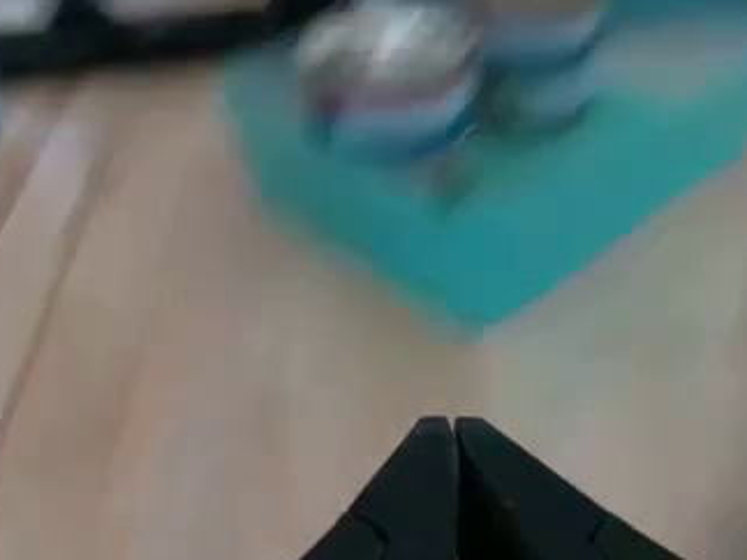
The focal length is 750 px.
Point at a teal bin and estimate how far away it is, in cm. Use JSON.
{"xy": [472, 248], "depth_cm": 30.5}
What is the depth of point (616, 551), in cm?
6.6
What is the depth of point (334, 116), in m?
0.359
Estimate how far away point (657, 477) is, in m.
0.259
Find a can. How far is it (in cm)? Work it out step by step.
Location: (389, 52)
Opposite edges: (301, 80), (479, 80)
Size in pixels = 479 − 301 = 178 px
True size ≈ 8.7 cm
Depth = focal length × true size ÷ size in pixels = 750 × 8.7 ÷ 178 = 36.7 cm
